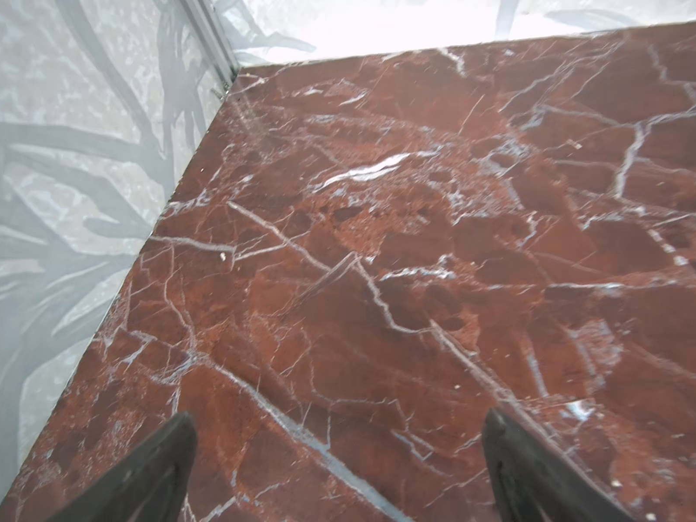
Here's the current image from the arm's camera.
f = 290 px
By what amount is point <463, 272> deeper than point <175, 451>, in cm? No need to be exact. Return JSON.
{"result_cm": 14}
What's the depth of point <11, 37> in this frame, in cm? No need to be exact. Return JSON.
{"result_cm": 23}
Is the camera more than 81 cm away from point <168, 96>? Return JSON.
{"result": false}
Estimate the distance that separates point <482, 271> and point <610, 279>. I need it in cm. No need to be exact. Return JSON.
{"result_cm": 8}
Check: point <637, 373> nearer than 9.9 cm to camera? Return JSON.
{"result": false}
